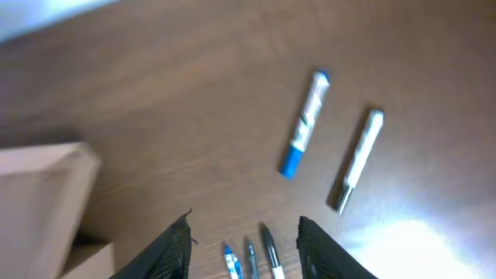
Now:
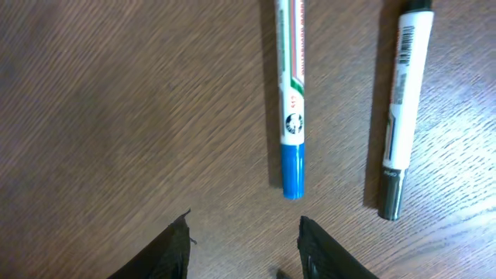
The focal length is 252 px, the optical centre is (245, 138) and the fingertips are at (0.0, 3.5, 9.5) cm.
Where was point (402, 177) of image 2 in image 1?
[350, 191]
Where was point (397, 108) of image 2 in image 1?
[357, 154]
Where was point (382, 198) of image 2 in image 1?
[336, 200]
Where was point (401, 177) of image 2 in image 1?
[349, 191]
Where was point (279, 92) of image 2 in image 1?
[298, 121]
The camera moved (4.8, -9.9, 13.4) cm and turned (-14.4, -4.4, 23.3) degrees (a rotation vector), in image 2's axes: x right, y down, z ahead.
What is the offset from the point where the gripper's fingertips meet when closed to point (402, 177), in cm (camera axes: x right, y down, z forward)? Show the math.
In image 1: (350, 191)
Lens distortion: small
Without the rotation = (350, 191) rotated by (14.4, 4.4, -23.3) degrees = (373, 78)
Disparity in y = 78 - 177 = -99 px
Pixels from centre = 78 - 138 = -60 px
Depth = (focal length · move down - pixels from centre · move ahead) / disparity = (252 · (-9.9) - (-60) · 13.4) / (-99) = (-2494.8 - (-804)) / (-99) = -1690.8 / (-99) = 17.1 cm
Right of the camera = (x - centre x) · depth / focal length = (402 - 245) · 17.1 / 252 = 10.7 cm
Down from the camera = (y - centre y) · depth / focal length = (177 - 138) · 17.1 / 252 = 2.6 cm
Offset = (right, down, depth) - fingertips = (10.7, 2.6, 17.1) - (0.0, 3.5, 9.5) = (10.7, -0.9, 7.6) cm
Would closing now pinch that exact spot? no
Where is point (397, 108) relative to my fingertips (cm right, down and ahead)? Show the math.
In image 1: (357, 154)
Lens distortion: small
Without the rotation = (357, 154) rotated by (14.4, 4.4, -23.3) degrees = (369, 37)
Disparity in y = 37 - 108 = -71 px
Pixels from centre = 37 - 138 = -101 px
Depth = (focal length · move down - pixels from centre · move ahead) / disparity = (252 · (-9.9) - (-101) · 13.4) / (-71) = (-2494.8 - (-1353.4)) / (-71) = -1141.4 / (-71) = 16.1 cm
Right of the camera = (x - centre x) · depth / focal length = (397 - 245) · 16.1 / 252 = 9.7 cm
Down from the camera = (y - centre y) · depth / focal length = (108 - 138) · 16.1 / 252 = -1.9 cm
Offset = (right, down, depth) - fingertips = (9.7, -1.9, 16.1) - (0.0, 3.5, 9.5) = (9.7, -5.4, 6.6) cm
Would closing now pinch that exact spot? no
